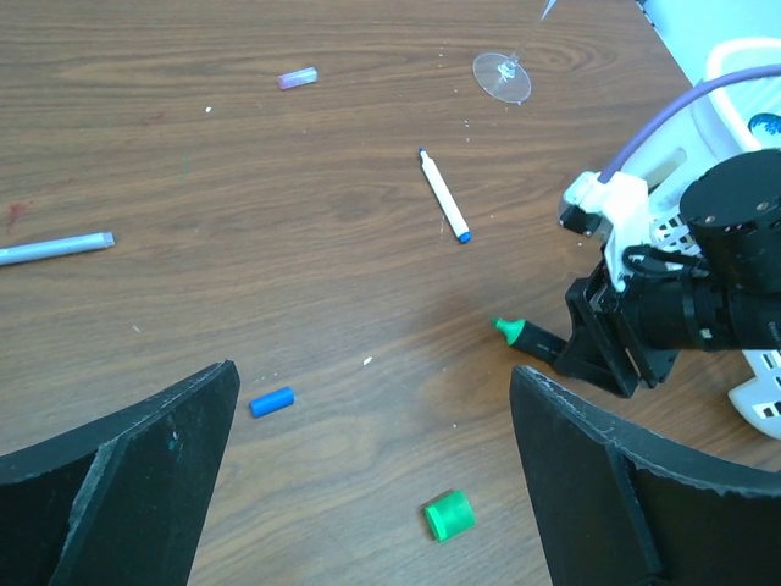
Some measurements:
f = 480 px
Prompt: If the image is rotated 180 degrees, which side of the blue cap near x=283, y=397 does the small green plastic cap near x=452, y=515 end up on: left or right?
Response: left

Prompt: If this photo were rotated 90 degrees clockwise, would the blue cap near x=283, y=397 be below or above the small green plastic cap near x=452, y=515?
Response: above

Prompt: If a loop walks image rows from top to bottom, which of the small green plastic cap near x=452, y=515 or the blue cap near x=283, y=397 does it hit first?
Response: the blue cap

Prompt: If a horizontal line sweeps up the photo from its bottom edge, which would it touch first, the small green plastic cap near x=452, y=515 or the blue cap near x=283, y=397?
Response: the small green plastic cap

